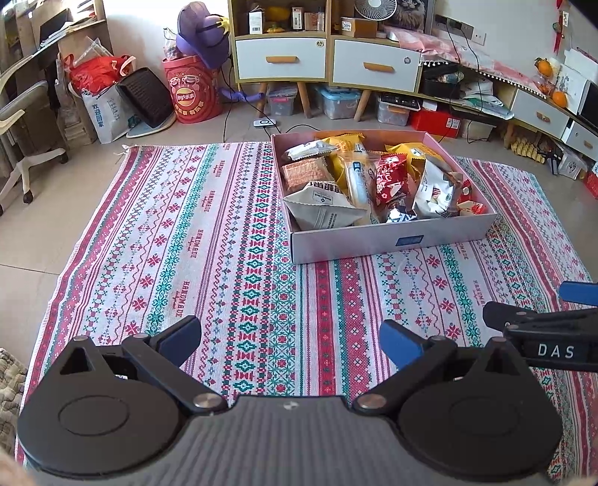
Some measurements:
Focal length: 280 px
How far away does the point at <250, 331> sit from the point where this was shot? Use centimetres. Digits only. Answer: 23.9
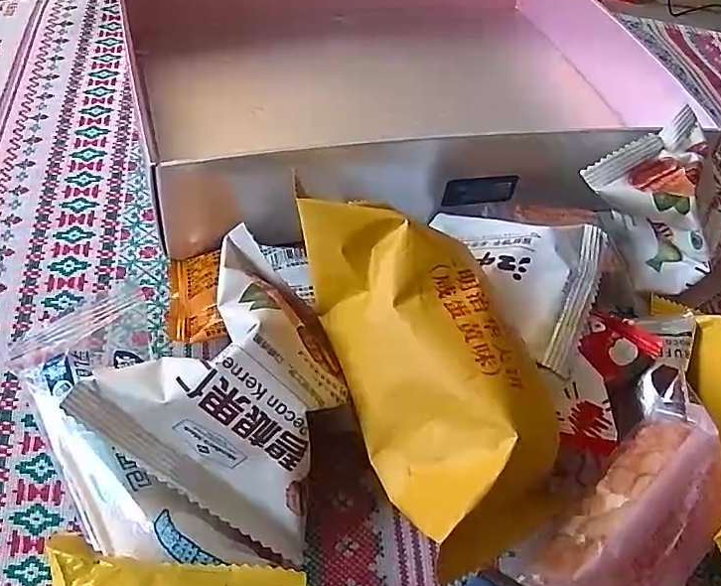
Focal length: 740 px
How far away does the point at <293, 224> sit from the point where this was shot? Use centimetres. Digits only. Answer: 28.0
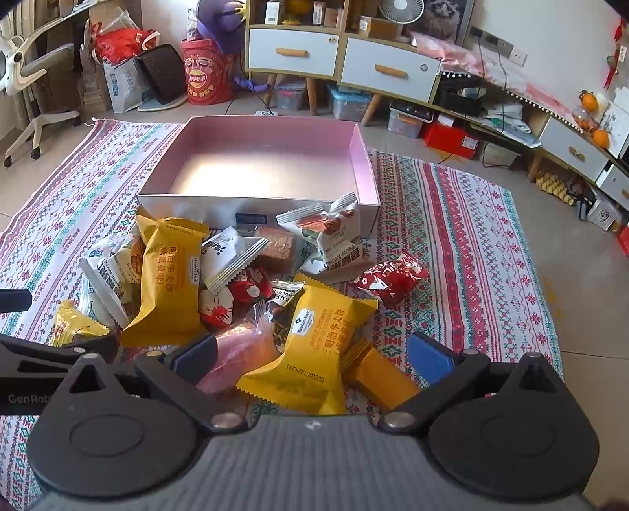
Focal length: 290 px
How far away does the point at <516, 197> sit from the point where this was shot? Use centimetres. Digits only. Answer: 102.9
